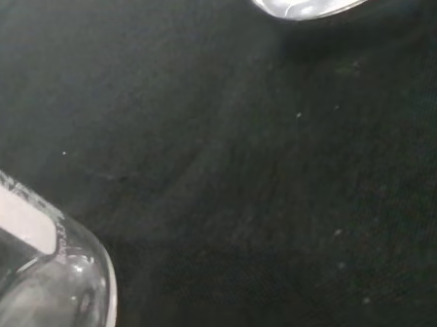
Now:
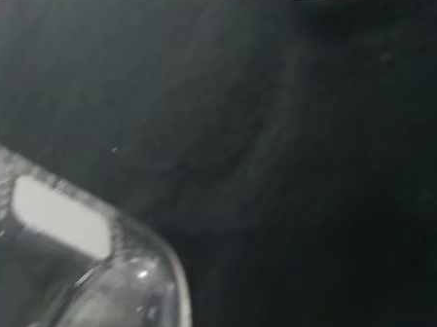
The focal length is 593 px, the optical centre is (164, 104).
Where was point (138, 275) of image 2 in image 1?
[75, 270]
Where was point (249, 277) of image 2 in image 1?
[169, 282]
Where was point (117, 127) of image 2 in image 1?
[69, 131]
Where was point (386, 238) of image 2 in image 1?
[280, 262]
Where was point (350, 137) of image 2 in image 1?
[266, 175]
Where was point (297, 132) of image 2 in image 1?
[225, 163]
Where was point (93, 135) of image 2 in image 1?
[46, 136]
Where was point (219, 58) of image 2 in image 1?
[169, 85]
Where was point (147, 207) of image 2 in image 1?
[89, 210]
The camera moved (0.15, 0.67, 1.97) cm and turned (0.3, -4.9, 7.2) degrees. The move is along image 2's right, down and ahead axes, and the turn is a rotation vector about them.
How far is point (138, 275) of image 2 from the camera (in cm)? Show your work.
Same point in image 1: (75, 270)
Lens distortion: small
Corrected for the turn = (75, 270) rotated by (-0.3, 4.9, -7.2) degrees = (148, 279)
Shift in x = 148 - 138 = 10 px
Pixels from centre = 148 - 164 = -16 px
Depth = (focal length × move right - pixels from centre × move ahead) / shift = (593 × 0.15 - (-16) × 1.97) / 10 = (88.95 - (-31.52)) / 10 = 120.47 / 10 = 12.0 cm
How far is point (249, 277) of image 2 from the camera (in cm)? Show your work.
Same point in image 1: (169, 282)
Lens distortion: small
Corrected for the turn = (169, 282) rotated by (-0.3, 4.9, -7.2) degrees = (242, 281)
Shift in x = 242 - 249 = -7 px, too small to triangulate
Estimated depth ≈ 11.2 cm
